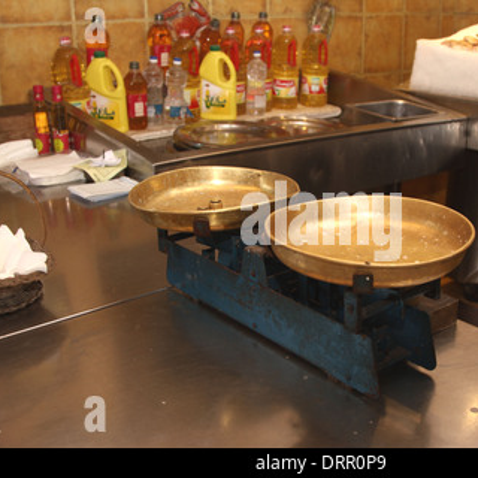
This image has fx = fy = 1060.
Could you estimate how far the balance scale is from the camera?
Around 1.54 meters.
